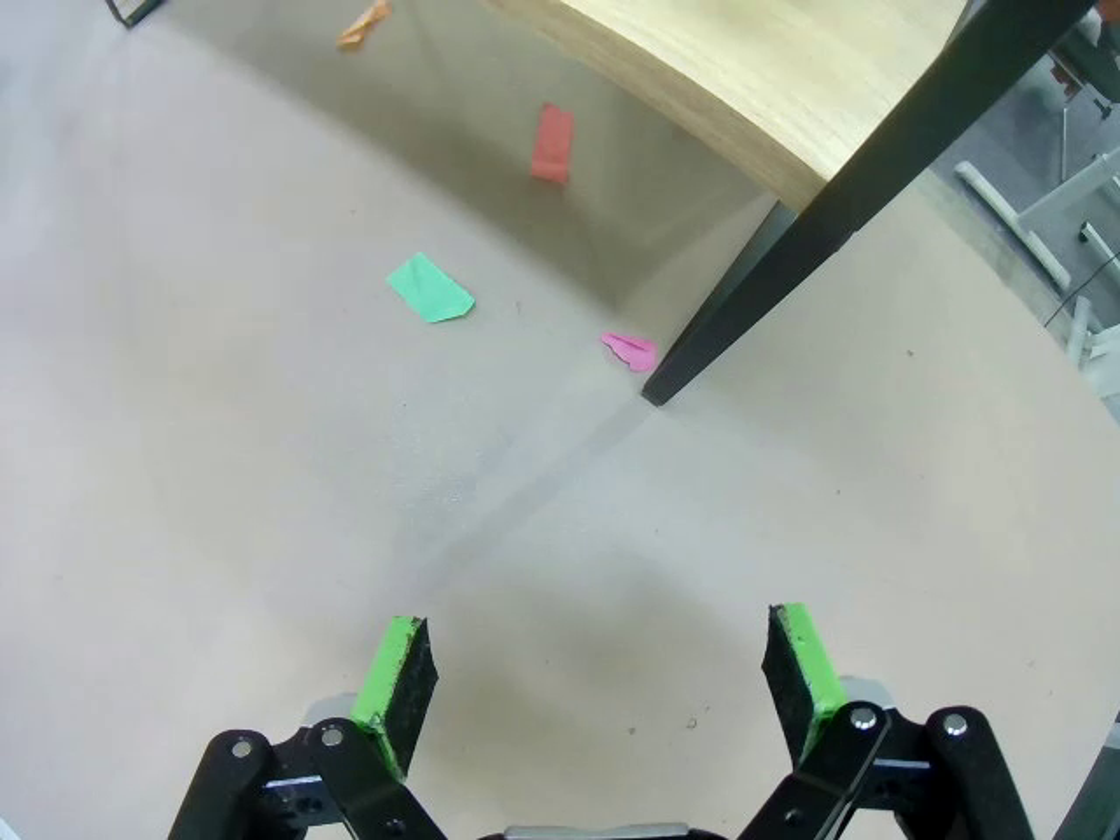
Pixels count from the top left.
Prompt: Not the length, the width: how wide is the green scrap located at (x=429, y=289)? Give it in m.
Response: 0.022 metres

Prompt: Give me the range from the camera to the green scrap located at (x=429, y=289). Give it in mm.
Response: 267 millimetres

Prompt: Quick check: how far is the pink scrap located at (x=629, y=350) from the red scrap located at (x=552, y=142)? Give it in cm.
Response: 11.2 centimetres

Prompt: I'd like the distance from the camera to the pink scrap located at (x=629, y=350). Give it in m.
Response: 0.271 metres

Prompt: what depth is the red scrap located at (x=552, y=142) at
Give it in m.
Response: 0.287 metres

